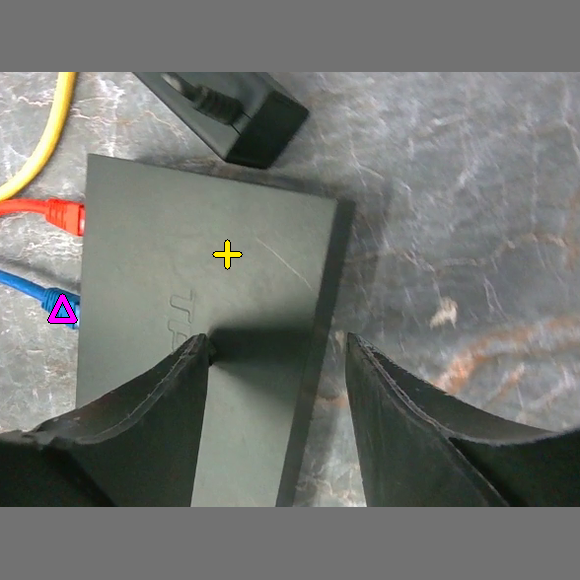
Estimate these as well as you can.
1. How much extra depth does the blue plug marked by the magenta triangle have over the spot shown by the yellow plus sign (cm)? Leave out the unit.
4.6
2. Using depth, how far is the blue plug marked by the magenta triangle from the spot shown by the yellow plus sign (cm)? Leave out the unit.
9.5
